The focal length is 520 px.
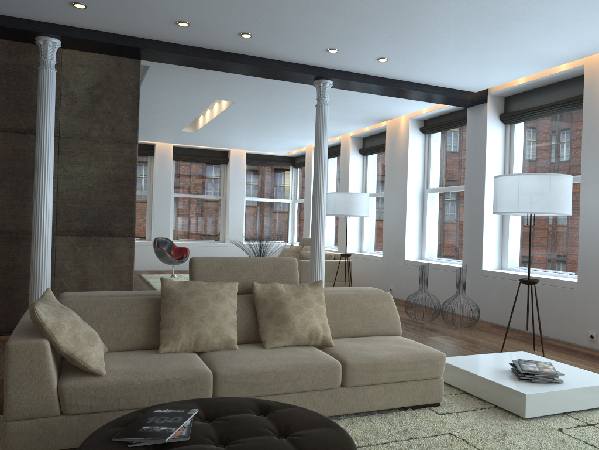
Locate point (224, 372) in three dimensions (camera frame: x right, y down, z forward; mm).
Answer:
(-410, 809, 2851)

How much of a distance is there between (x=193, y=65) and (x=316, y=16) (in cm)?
177

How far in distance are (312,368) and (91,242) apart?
3336mm

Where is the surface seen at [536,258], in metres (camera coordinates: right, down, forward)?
(2.96, 0.41, 6.48)

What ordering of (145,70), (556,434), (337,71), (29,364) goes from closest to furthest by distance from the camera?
(29,364)
(556,434)
(337,71)
(145,70)

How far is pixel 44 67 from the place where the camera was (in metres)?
4.96

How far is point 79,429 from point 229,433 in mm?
981

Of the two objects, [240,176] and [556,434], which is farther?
[240,176]

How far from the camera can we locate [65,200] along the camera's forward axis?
5.32 meters

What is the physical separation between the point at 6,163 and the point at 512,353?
5.00m

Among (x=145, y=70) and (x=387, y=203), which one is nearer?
(x=145, y=70)

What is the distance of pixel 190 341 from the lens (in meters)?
3.15

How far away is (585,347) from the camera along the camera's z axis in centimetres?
546

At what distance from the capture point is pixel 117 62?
5.49m

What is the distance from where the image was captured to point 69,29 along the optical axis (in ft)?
16.1

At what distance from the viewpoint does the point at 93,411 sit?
8.46ft

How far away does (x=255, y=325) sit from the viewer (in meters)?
3.47

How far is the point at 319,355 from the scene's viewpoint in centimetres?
319

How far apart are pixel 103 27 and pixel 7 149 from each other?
1.53 meters

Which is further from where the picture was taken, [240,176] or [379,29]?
[240,176]

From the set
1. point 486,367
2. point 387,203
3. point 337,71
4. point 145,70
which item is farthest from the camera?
point 387,203

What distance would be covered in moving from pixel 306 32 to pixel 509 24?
180 centimetres

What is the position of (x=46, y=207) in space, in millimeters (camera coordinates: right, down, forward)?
(-2430, -171, 4983)
